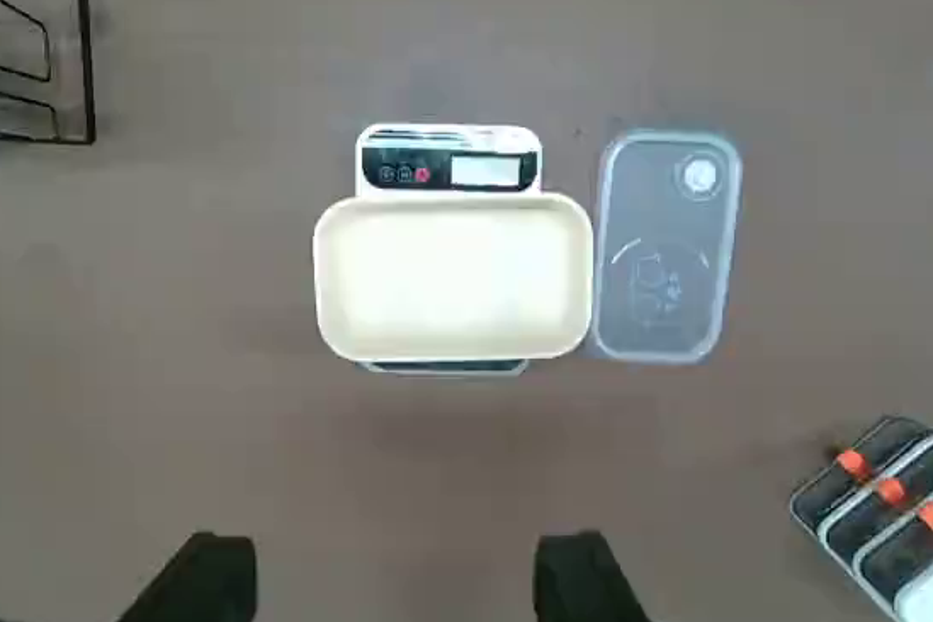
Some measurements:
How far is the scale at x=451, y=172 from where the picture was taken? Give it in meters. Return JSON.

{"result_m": 0.527}

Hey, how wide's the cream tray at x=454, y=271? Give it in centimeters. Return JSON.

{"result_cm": 12.9}

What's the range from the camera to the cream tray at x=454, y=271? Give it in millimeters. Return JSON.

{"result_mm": 519}

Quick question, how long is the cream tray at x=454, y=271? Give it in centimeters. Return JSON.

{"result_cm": 19.9}

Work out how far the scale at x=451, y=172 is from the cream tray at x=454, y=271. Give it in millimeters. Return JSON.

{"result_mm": 80}

